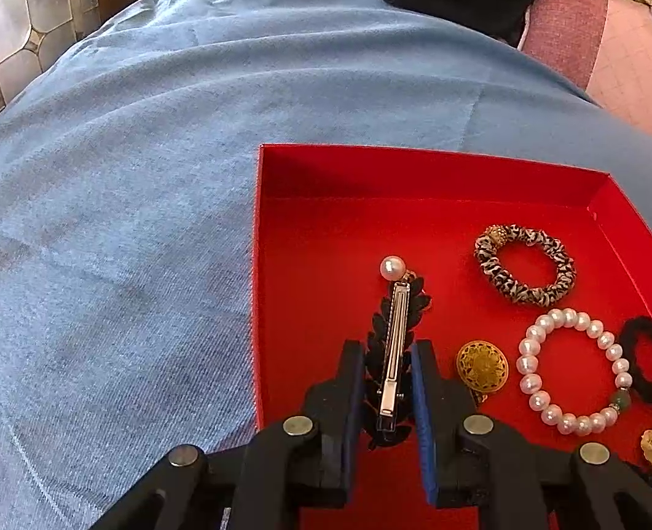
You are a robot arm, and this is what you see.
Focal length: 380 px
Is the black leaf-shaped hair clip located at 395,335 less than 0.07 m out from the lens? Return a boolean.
false
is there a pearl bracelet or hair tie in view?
Yes, there's a ring of white pearl beads on the right.
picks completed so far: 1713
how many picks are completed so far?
1713 picks are completed so far.
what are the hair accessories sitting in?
They're in a shallow red box.
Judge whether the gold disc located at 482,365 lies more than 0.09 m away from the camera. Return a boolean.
true
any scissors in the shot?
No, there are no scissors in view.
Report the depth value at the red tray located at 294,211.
0.196 m
